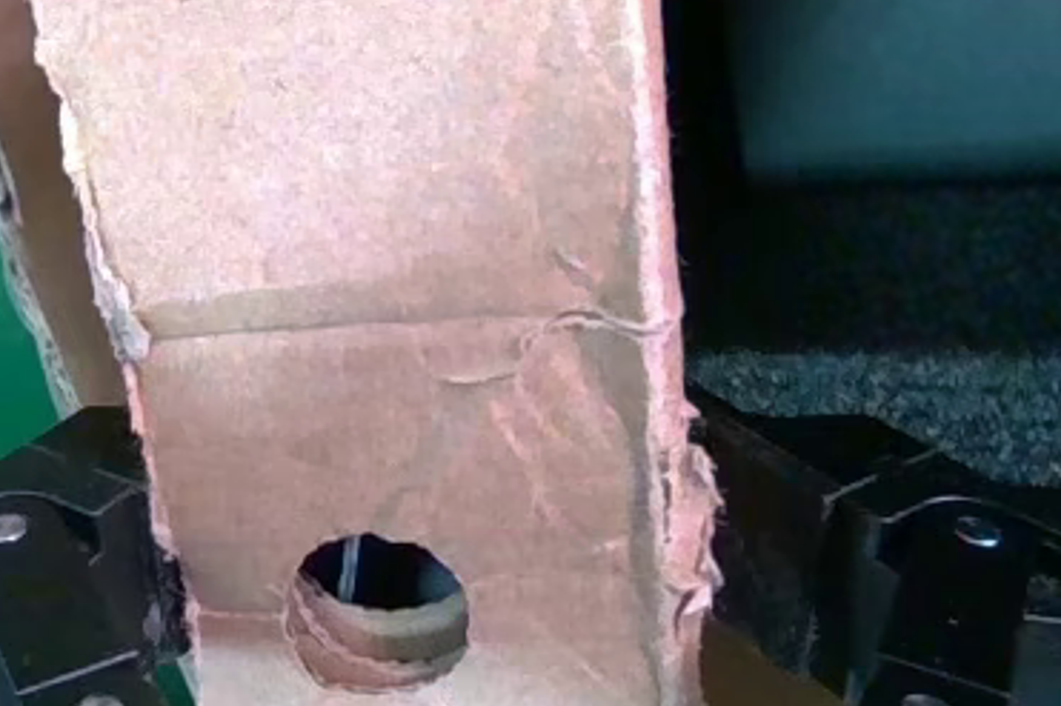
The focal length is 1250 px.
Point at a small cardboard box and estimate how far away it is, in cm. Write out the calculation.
Pixel: (350, 44)
Edges: (95, 281), (673, 225)
Size in pixels = √((673 - 95)² + (281 - 225)²) = 581 px
True size ≈ 5.6 cm
Depth = focal length · true size / size in pixels = 1250 · 5.6 / 581 = 12.0 cm
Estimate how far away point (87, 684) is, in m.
0.10
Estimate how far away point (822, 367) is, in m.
0.29
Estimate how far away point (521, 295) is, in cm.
11.6
